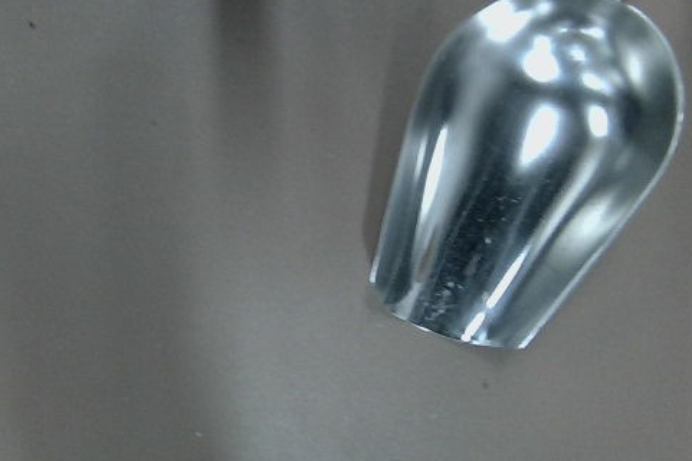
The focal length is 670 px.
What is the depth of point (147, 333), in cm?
29.5
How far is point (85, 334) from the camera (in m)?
0.294
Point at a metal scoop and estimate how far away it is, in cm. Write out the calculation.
Pixel: (545, 121)
Edges: (451, 37), (647, 192)
Apparent size = √((647 - 451)² + (192 - 37)²) = 250 px
Actual size ≈ 9.8 cm
Depth = focal length · actual size / apparent size = 670 · 9.8 / 250 = 26.3 cm
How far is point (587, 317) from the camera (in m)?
0.298
